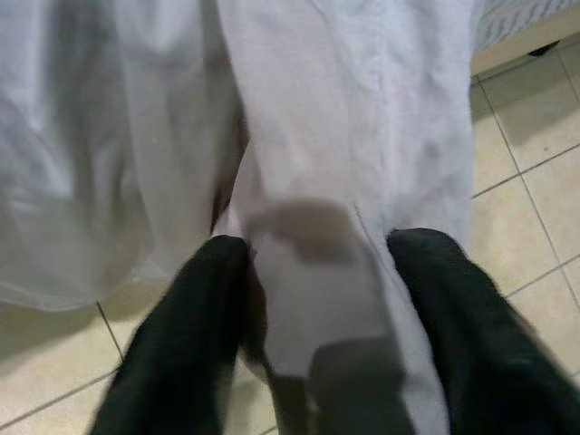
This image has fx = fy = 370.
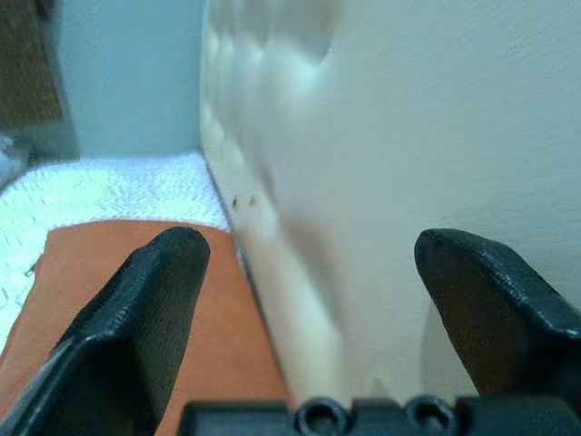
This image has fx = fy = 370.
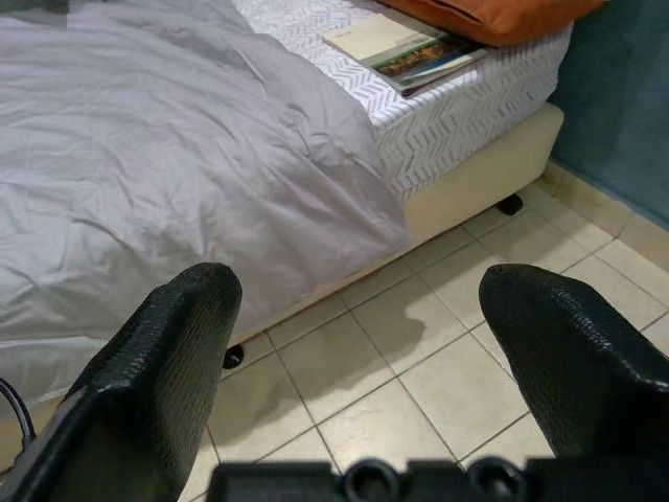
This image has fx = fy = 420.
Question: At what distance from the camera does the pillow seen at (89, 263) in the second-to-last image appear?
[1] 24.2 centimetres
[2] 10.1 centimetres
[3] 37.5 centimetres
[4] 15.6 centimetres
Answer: [3]

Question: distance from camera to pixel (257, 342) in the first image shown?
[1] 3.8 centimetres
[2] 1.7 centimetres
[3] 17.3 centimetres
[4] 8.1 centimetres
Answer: [4]

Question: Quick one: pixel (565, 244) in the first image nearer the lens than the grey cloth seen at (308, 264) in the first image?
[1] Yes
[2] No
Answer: [2]

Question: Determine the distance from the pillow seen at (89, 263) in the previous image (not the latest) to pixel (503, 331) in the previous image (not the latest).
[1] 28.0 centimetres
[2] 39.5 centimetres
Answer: [2]

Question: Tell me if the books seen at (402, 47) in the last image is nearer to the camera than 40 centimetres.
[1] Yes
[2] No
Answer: [2]

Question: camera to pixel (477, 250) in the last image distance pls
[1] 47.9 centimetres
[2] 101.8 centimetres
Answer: [2]

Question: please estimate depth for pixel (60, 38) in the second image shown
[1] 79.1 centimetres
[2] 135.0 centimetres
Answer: [1]

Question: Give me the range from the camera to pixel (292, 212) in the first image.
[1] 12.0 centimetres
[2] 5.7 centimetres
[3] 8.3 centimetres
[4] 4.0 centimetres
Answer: [3]

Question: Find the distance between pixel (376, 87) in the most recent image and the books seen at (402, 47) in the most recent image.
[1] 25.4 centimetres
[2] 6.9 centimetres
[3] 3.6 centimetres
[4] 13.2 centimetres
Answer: [4]

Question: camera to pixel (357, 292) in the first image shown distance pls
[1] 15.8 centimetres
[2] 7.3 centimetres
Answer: [2]

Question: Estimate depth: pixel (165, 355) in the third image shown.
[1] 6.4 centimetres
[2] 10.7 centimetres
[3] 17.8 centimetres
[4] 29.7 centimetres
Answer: [1]

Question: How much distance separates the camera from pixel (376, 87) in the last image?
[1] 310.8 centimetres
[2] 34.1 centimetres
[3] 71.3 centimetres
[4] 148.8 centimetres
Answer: [3]

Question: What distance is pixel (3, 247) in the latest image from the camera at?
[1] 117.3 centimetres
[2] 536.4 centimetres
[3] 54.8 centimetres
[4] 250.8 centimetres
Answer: [3]

